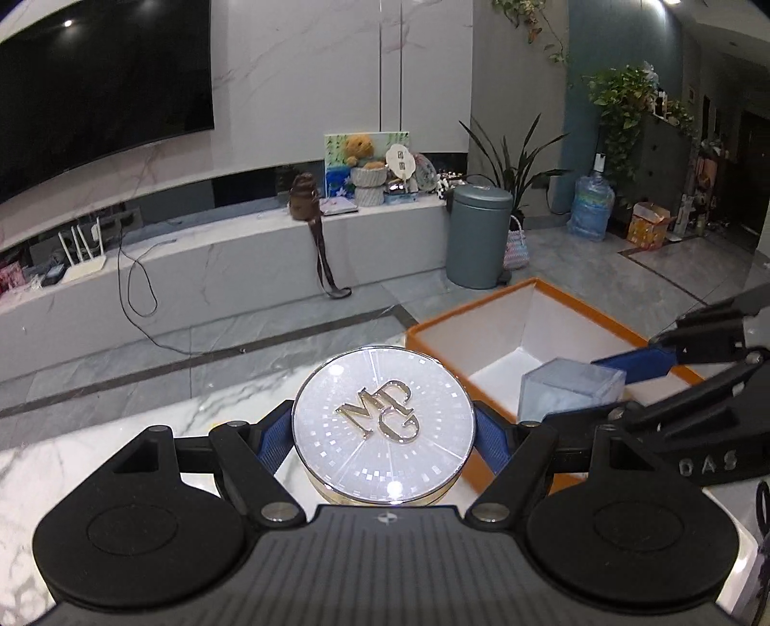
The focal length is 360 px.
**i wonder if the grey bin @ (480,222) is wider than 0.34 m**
no

